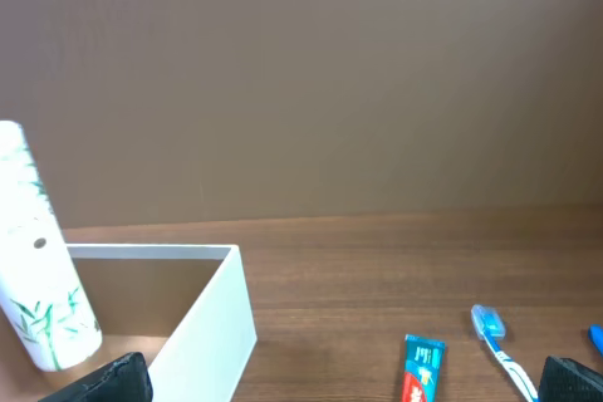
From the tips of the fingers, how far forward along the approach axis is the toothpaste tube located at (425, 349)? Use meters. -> 0.201 m
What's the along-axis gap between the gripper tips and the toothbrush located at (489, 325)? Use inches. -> 9.0 in
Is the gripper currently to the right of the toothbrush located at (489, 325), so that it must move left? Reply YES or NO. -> NO
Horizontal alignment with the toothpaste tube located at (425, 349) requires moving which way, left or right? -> right
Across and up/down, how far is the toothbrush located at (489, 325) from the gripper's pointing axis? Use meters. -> 0.121 m right; 0.168 m down
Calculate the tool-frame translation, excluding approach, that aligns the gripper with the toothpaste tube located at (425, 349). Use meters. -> 0.058 m right; 0.171 m down
